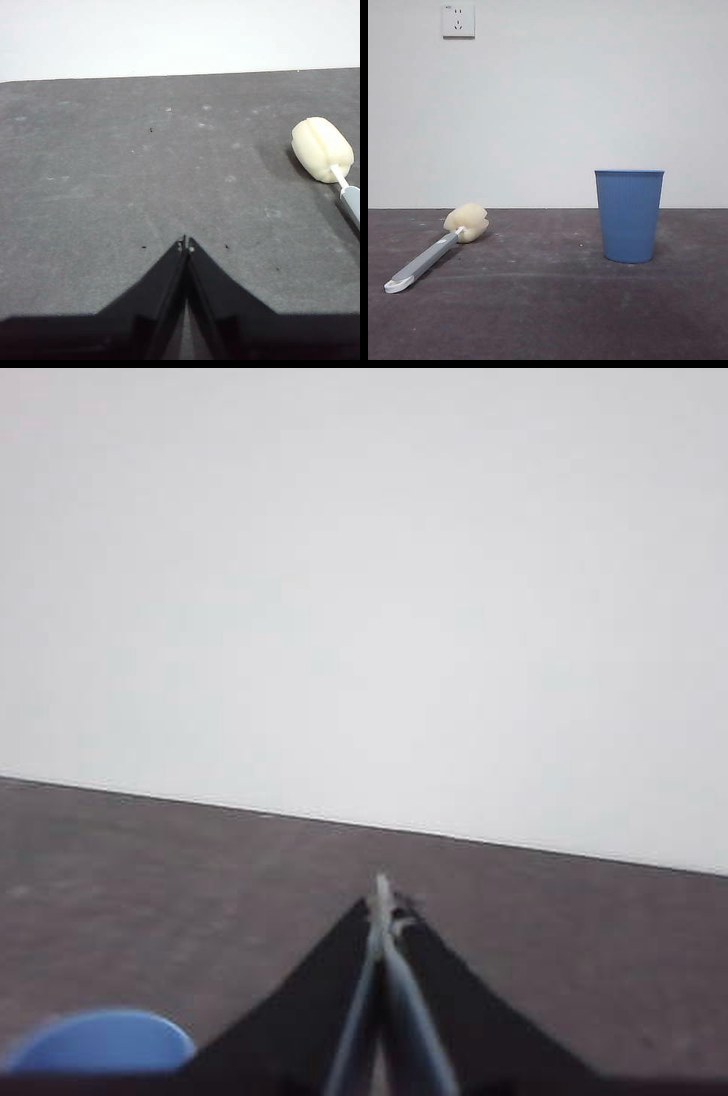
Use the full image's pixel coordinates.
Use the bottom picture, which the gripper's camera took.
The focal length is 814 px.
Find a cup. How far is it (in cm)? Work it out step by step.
Location: (95, 1042)
Opposite edges: (19, 1042), (192, 1042)
Span in the image = 192 - 19 = 173 px
Physical span ≈ 7.6 cm
Depth = focal length × physical span / span in the image = 814 × 7.6 / 173 = 35.8 cm
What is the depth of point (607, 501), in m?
0.68
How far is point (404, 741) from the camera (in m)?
0.80
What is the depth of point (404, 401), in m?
0.68
